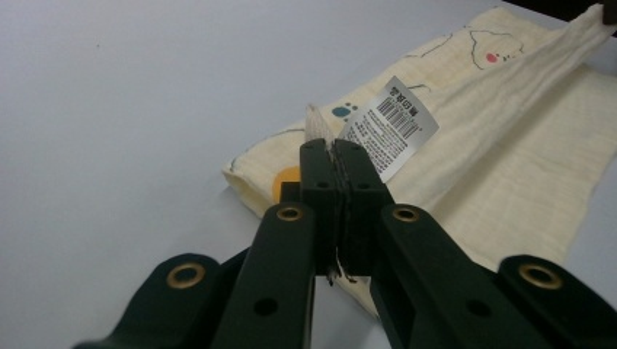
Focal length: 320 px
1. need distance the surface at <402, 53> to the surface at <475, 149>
about 11 centimetres
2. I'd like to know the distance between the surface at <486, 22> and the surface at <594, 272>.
about 26 centimetres
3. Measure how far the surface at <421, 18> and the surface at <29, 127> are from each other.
about 33 centimetres
